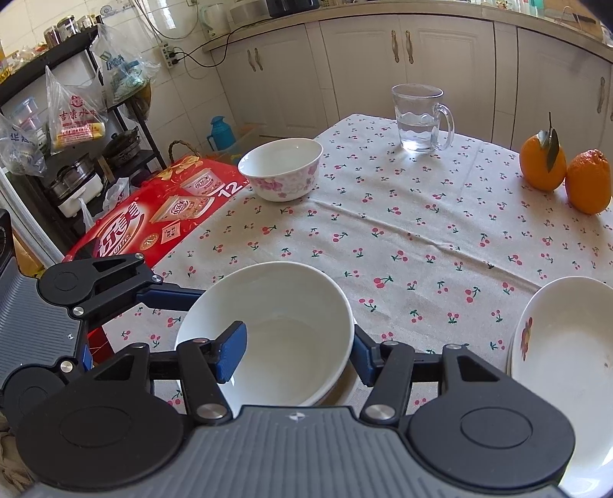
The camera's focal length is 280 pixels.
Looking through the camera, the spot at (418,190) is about 13 inches away.
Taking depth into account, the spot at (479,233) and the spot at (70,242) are 58 inches apart.
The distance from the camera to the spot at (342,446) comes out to 2 inches.
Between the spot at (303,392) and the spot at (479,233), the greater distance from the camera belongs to the spot at (479,233).
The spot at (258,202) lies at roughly 15 inches from the camera.
